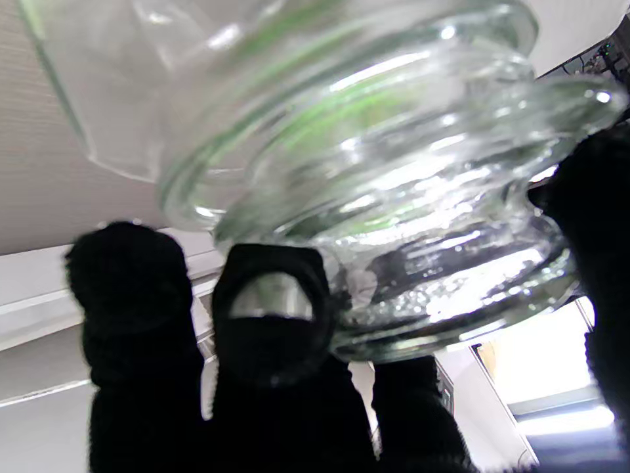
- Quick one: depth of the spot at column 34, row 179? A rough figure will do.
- around 288 mm
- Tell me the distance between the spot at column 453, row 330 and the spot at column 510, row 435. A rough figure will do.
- around 1373 mm
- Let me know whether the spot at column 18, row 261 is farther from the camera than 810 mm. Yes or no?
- no
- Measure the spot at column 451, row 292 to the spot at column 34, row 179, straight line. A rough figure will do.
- around 336 mm
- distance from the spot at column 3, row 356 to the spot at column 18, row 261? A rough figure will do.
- around 109 mm
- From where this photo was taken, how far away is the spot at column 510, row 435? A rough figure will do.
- around 1161 mm
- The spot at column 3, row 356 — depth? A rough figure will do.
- around 354 mm
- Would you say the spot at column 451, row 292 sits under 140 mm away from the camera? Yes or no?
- yes
